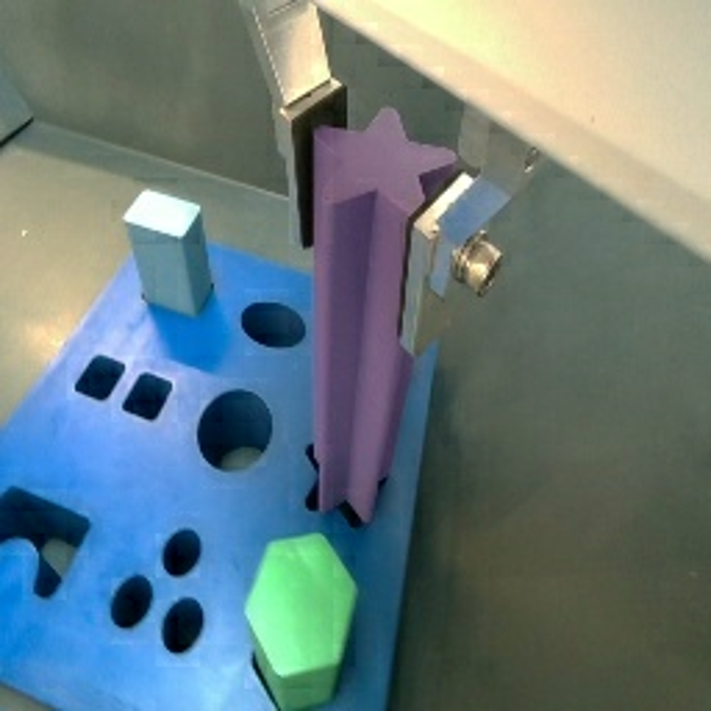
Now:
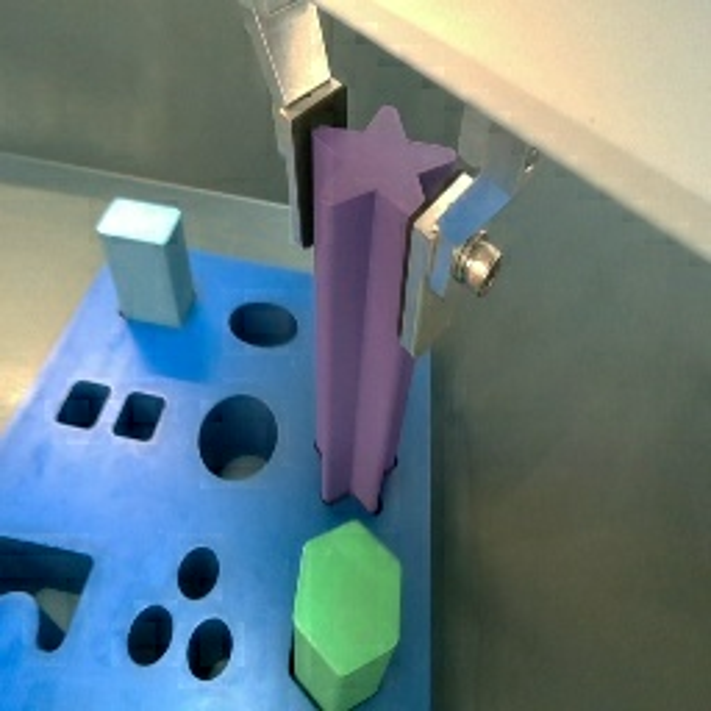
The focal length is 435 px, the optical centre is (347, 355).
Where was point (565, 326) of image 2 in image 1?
[568, 369]
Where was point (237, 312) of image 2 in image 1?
[249, 310]
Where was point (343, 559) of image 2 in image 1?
[301, 567]
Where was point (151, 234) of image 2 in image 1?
[172, 227]
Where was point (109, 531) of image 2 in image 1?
[108, 499]
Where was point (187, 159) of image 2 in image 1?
[225, 152]
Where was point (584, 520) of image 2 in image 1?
[557, 571]
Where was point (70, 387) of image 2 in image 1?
[91, 360]
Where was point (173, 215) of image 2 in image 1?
[194, 211]
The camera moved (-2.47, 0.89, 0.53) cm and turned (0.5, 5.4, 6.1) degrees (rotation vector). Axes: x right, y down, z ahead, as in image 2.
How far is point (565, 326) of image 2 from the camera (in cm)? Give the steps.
Same point in image 1: (568, 369)
Lens distortion: small
Corrected for the turn = (568, 369) rotated by (-0.5, -5.4, -6.1) degrees = (519, 352)
Parallax in x = 519 - 565 = -46 px
Pixels from centre = 519 - 347 = 172 px
Depth = (focal length * move right - pixels from centre * move ahead) / parallax = (435 * (-2.47) - 172 * 0.53) / (-46) = (-1074.45 - 91.16) / (-46) = -1165.61 / (-46) = 25.3 cm
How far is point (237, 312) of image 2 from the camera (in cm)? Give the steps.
Same point in image 1: (249, 310)
Lens distortion: small, but non-square pixels can throw off triangulation
Estimated depth: about 29.1 cm
